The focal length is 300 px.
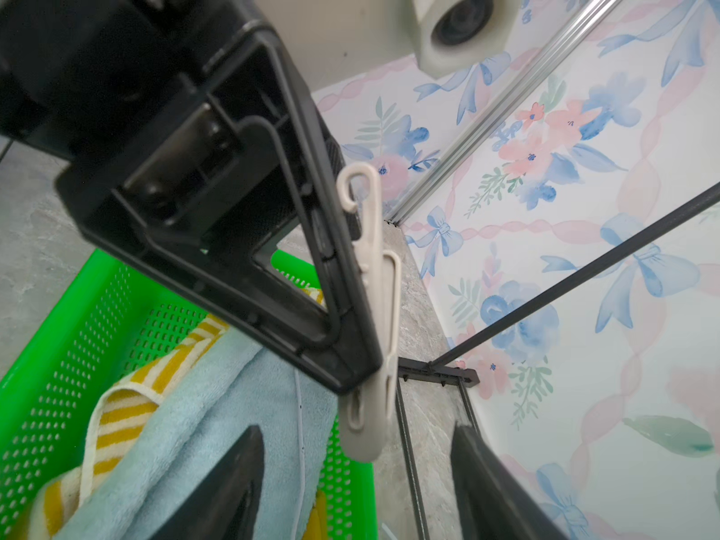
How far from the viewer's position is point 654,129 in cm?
49.7

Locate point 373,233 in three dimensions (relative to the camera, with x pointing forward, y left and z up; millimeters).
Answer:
(87, -4, 10)

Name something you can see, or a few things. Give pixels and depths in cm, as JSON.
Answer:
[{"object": "green basket", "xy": [69, 336], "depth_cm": 20.5}, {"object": "pale clothespin", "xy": [382, 322], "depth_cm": 8.5}]

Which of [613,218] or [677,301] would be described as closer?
[677,301]

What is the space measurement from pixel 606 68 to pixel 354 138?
500 millimetres

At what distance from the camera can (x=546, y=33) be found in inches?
23.34

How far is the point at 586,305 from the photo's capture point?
1.723 ft

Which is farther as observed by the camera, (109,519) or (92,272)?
(92,272)

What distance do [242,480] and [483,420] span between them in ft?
2.134

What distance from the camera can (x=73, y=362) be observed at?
0.219 meters

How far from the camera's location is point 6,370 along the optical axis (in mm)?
242

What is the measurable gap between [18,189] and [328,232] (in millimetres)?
426

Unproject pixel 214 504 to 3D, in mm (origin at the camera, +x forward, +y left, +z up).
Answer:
(65, 31, -47)

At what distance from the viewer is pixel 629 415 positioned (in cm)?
45.7

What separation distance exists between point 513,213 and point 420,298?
0.873 ft

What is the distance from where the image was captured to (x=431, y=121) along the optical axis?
0.691m

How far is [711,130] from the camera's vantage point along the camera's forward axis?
44.7 cm

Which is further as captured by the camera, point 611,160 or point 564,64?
point 564,64
